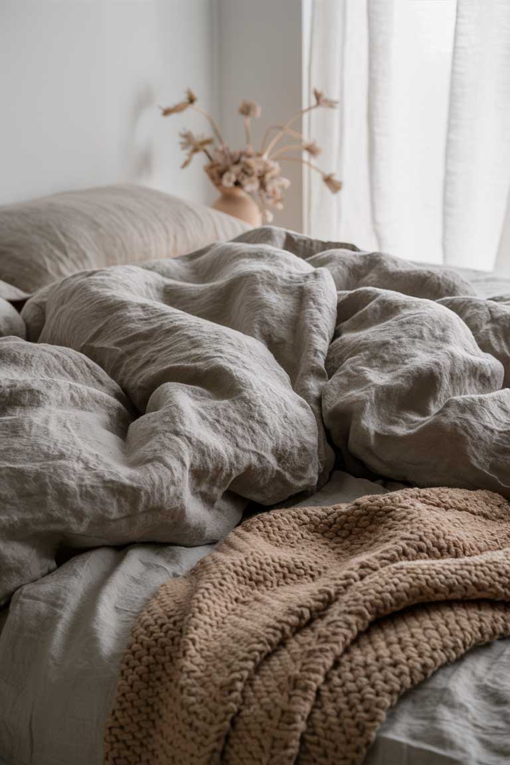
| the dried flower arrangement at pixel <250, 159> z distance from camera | 2.64 m. |
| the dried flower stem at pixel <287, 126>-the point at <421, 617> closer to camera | The point at <421, 617>. |
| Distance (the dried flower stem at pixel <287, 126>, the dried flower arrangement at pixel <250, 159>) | 0.23 m. |
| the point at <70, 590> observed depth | 1.41 m. |
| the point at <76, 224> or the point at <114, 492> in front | The point at <114, 492>. |
